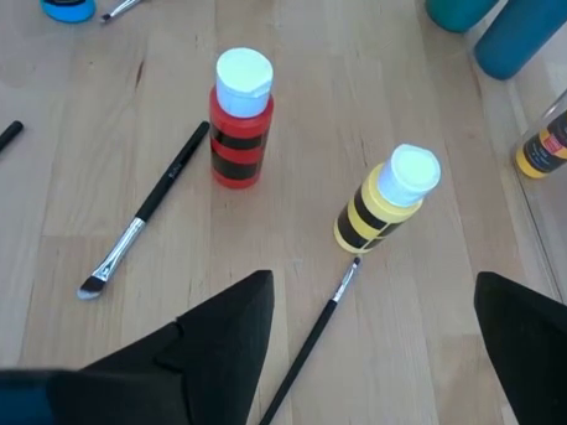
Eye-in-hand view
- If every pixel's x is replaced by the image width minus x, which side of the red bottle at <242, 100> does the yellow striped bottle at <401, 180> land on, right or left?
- left
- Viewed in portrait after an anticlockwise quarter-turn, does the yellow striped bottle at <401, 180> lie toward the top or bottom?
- top
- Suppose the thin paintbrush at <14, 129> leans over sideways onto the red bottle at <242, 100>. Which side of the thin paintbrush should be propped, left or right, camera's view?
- right
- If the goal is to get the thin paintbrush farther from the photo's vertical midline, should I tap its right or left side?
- right
